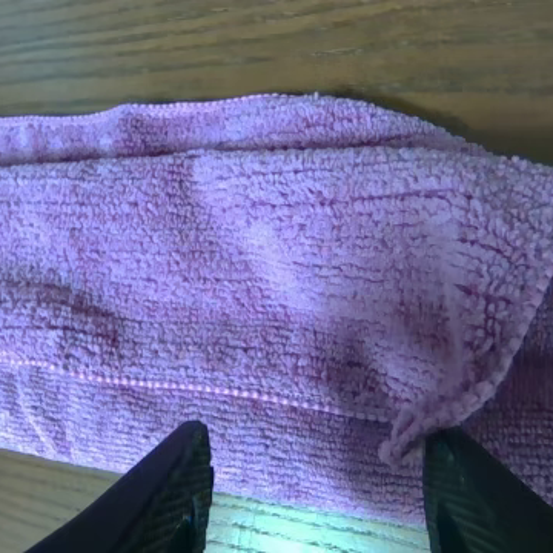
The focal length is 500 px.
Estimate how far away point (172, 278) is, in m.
0.14
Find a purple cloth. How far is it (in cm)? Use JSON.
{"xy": [269, 266], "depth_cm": 13.2}
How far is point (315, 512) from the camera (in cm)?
13.8
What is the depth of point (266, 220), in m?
0.13
